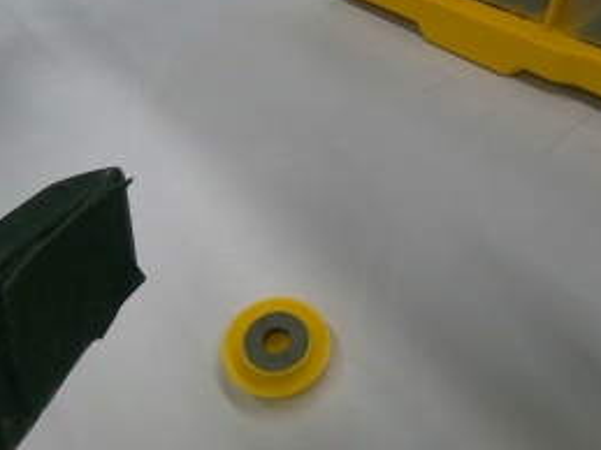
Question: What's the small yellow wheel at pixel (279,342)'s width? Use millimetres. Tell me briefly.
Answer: The small yellow wheel at pixel (279,342) is roughly 29 mm across.

